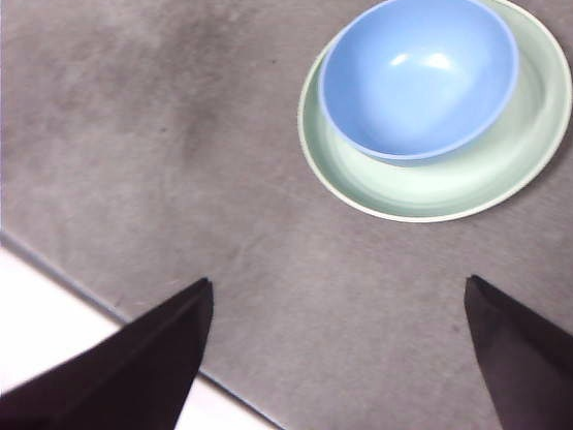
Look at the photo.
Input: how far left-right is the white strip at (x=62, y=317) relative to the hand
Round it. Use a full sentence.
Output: The lateral move that lines the hand up with the white strip at (x=62, y=317) is 9in to the left.
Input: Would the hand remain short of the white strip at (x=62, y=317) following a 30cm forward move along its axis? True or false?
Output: false
